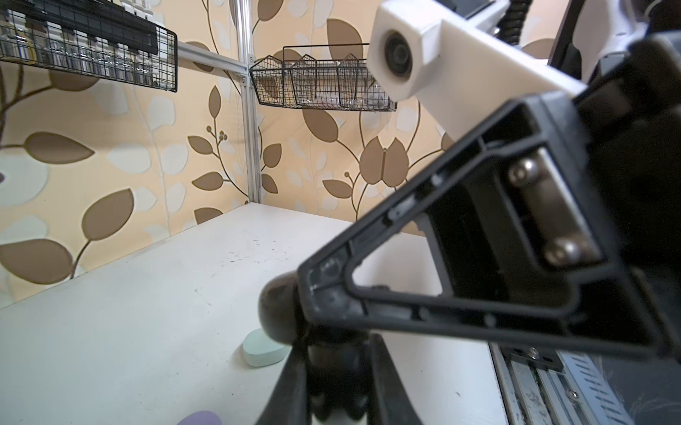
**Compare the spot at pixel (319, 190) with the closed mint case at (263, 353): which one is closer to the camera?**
closed mint case at (263, 353)

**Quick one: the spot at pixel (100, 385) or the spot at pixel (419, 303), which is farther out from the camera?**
spot at pixel (100, 385)

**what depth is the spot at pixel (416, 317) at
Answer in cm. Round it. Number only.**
6

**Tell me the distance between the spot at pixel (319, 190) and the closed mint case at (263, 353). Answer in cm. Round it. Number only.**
59

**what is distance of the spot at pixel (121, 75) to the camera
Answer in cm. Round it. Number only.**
36

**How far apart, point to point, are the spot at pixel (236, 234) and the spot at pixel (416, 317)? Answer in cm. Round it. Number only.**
64

